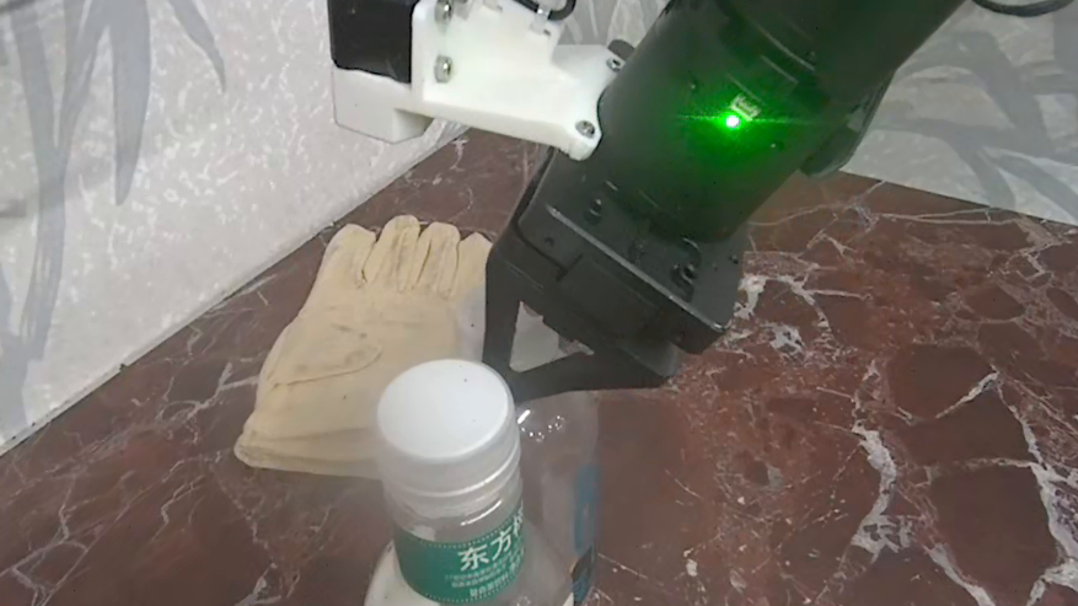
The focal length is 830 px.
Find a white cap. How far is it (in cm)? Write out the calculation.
Position in the image: (448, 416)
Opposite edges: (445, 360), (449, 504)
Apparent size = sqrt((449 - 445)^2 + (504 - 360)^2) = 144 px
Real size: about 4.0 cm
Distance from the camera = focal length * real size / apparent size = 830 * 4.0 / 144 = 23.1 cm
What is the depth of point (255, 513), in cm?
47.8
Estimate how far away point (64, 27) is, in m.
0.532
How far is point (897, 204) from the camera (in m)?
0.639
